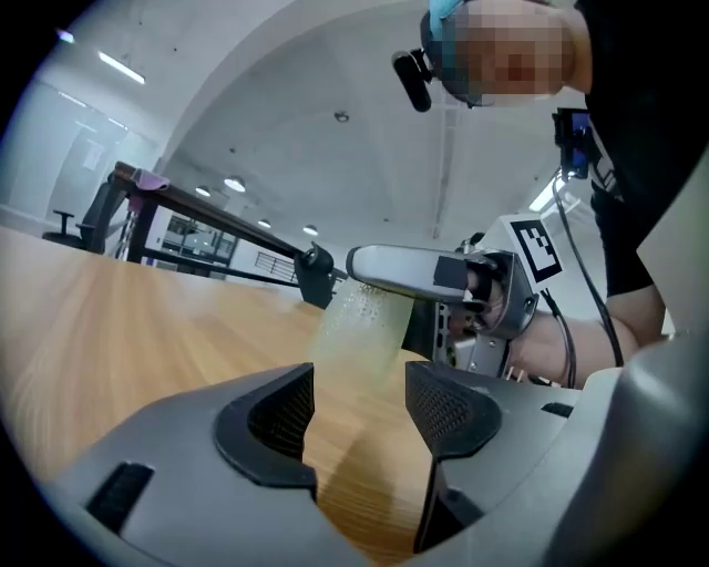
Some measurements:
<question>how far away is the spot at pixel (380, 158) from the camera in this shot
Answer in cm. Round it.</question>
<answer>roughly 282 cm</answer>
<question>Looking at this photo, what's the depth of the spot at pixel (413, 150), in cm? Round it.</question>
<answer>roughly 237 cm</answer>
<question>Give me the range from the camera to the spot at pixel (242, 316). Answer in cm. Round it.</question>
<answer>roughly 34 cm</answer>
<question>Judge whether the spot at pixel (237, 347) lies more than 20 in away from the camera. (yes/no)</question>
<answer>no</answer>
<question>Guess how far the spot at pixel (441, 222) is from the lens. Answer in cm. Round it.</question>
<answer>roughly 401 cm</answer>
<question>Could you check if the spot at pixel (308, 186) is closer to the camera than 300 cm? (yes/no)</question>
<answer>no</answer>
